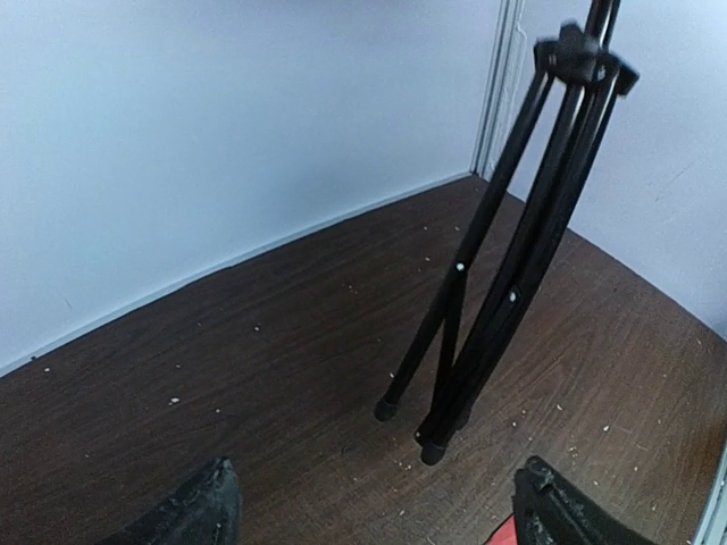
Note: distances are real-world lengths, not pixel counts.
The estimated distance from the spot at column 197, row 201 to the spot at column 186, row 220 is thirty-two millimetres.
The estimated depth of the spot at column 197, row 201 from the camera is four hundred eighty-nine millimetres.
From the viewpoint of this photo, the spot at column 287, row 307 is five hundred one millimetres away.
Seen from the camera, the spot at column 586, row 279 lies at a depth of five hundred eighty-six millimetres.
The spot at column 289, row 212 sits six hundred nine millimetres from the camera.
